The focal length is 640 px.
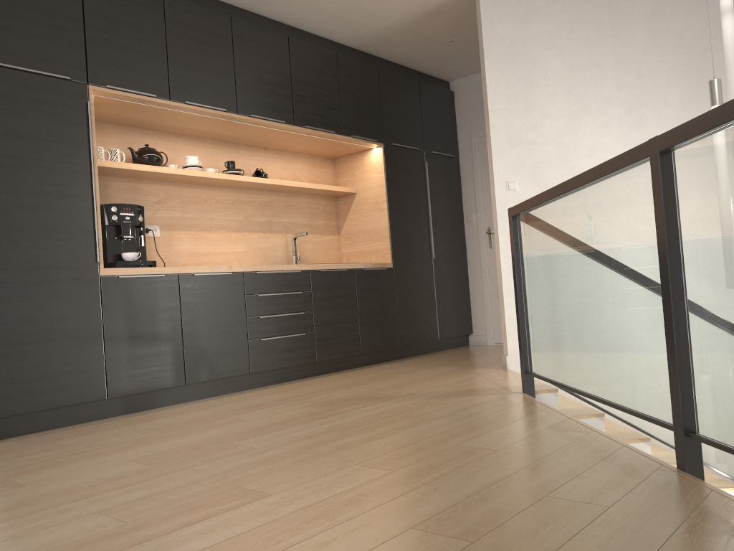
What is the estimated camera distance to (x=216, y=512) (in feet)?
5.99

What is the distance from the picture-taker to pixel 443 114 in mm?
6316

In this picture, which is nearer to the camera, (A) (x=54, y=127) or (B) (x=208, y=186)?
(A) (x=54, y=127)

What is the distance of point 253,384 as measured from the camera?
4384 millimetres

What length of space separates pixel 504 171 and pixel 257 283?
189cm

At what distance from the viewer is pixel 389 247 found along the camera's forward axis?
5.54m

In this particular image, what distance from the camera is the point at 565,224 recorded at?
8.97 ft

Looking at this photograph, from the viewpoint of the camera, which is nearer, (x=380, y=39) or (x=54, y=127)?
(x=54, y=127)

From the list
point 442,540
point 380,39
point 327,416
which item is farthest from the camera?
point 380,39

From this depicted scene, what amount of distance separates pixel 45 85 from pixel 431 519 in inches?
122

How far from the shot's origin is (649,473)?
6.19 feet

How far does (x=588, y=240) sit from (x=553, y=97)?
2299 mm

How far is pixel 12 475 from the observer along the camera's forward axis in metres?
2.44

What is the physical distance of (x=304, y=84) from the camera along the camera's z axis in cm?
491

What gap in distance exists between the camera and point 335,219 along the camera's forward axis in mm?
5908

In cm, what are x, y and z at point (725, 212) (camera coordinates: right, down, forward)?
(93, -16, 164)

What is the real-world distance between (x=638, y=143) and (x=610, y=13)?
3.09ft

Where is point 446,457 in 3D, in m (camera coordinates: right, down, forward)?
(0.28, 0.64, 2.24)

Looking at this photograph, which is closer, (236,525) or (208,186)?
(236,525)

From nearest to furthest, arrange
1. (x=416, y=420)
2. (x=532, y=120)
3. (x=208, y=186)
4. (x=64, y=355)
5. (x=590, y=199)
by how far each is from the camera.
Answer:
(x=590, y=199) → (x=416, y=420) → (x=64, y=355) → (x=532, y=120) → (x=208, y=186)

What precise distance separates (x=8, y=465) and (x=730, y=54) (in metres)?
3.84

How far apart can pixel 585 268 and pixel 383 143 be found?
131 inches

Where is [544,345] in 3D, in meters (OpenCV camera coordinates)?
(0.87, 0.34, 3.11)
